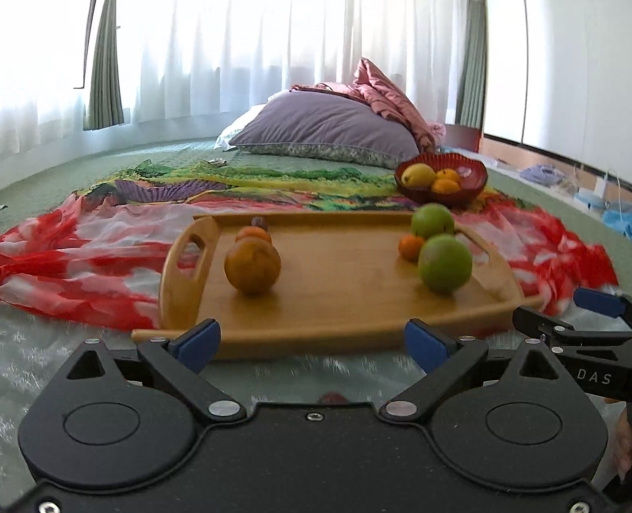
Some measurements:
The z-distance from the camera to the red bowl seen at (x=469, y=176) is 62 centimeters.
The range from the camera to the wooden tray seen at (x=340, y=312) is 27 centimeters.
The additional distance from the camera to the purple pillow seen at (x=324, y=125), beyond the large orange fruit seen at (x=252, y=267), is 70 centimeters.
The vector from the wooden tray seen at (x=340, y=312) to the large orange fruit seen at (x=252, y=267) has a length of 9 centimeters.
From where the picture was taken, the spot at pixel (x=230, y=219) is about 41 centimeters away.
